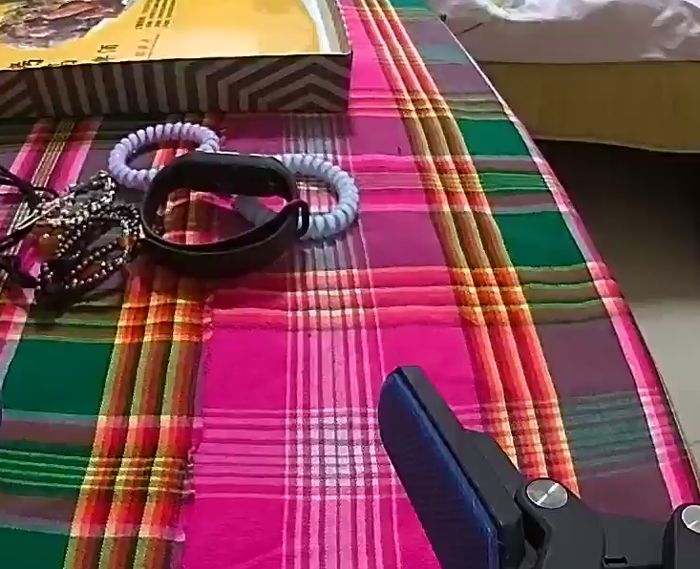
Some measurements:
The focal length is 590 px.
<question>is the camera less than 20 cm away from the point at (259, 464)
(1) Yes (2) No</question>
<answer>1</answer>
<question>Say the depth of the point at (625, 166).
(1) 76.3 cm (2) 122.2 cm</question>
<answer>2</answer>
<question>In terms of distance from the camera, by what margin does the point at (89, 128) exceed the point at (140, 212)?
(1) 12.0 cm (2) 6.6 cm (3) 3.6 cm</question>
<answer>2</answer>
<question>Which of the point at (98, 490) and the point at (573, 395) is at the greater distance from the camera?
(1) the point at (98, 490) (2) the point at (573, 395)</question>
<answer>2</answer>
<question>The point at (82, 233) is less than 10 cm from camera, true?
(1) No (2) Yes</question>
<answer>1</answer>
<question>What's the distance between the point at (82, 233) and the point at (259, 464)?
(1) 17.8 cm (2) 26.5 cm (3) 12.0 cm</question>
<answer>3</answer>
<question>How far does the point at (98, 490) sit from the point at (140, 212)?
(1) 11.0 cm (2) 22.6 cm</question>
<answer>1</answer>
